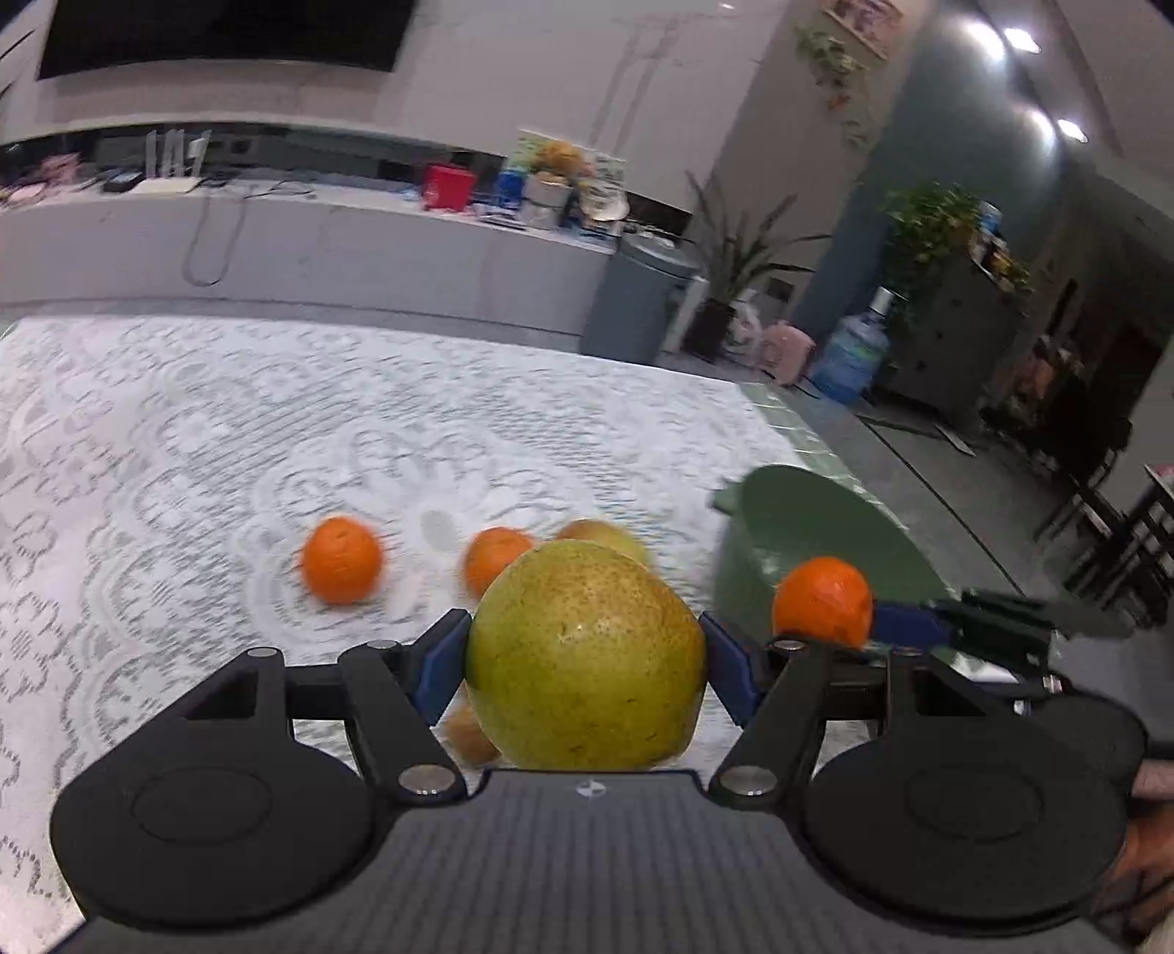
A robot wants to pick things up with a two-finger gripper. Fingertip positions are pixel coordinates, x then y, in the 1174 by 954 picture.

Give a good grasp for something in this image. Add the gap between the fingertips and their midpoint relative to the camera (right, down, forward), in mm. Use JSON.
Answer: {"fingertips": [[281, 574], [401, 580]], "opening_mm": 68, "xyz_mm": [-134, 48, 272]}

